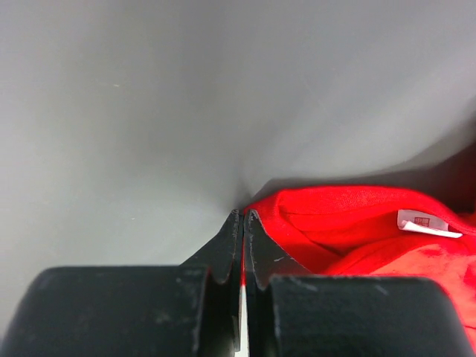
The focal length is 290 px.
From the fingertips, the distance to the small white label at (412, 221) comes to 8.5 centimetres.
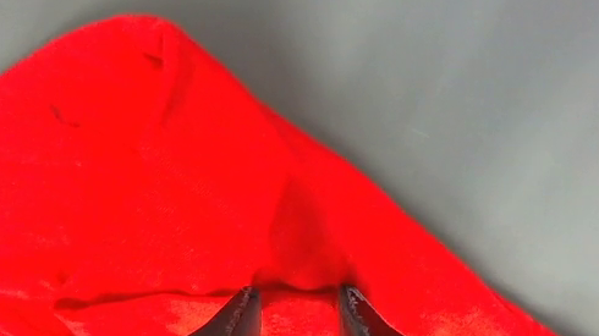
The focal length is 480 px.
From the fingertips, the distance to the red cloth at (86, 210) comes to 6.8 centimetres.
